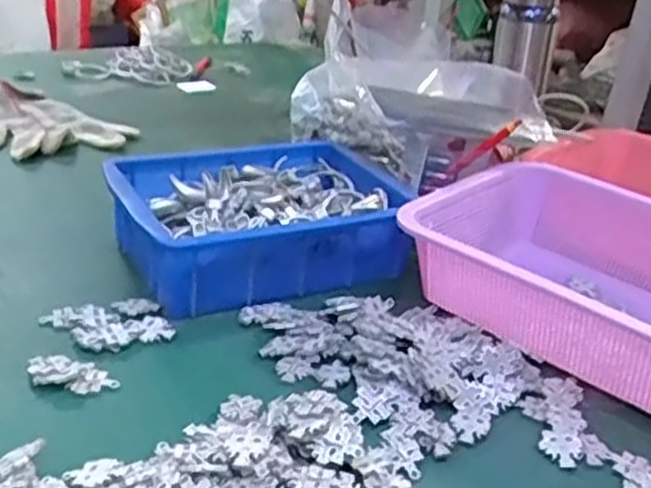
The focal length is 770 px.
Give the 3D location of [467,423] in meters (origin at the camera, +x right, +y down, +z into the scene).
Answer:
(0.093, 0.118, 0.507)

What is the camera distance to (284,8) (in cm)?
225.3

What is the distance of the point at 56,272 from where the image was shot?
63.8cm

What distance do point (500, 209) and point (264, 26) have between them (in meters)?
1.691

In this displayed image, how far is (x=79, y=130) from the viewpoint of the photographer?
0.904 m

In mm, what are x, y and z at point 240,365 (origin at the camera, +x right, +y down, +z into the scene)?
(-60, 85, 543)

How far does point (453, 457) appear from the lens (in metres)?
0.480

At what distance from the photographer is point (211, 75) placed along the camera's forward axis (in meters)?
1.153

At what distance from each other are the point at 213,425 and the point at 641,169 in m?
0.617

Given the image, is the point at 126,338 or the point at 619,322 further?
the point at 126,338

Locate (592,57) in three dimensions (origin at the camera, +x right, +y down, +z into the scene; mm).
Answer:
(670, -468, 1938)

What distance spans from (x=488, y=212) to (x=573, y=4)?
1375mm

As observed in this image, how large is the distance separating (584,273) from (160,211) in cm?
38.1

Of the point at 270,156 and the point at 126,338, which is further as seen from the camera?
the point at 270,156

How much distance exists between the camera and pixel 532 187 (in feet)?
2.385

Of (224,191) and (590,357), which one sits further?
(224,191)

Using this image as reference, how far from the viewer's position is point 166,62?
1.171m

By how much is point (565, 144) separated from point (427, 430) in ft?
1.402

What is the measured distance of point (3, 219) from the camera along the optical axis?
713 mm

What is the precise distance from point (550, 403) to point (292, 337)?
0.187 meters

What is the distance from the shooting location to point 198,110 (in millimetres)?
1037

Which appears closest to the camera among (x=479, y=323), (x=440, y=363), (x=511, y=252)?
(x=440, y=363)

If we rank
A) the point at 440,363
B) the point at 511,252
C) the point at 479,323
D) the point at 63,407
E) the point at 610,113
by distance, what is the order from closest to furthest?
the point at 63,407 → the point at 440,363 → the point at 479,323 → the point at 511,252 → the point at 610,113
